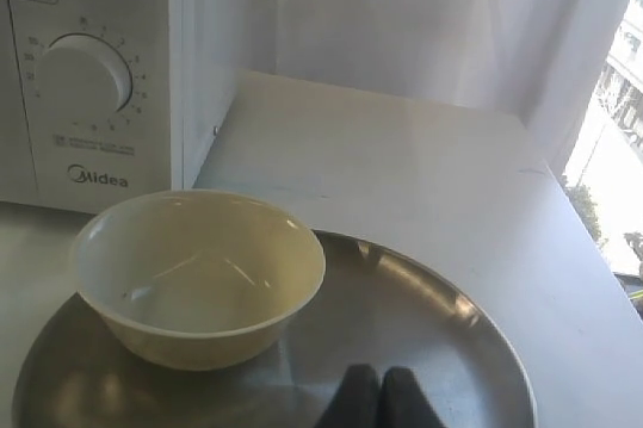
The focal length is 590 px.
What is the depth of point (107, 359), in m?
0.31
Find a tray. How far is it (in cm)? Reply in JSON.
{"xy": [453, 351], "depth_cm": 36.2}
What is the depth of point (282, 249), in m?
0.37
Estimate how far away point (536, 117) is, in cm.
81.2
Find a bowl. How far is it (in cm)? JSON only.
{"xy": [196, 273], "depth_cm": 37.5}
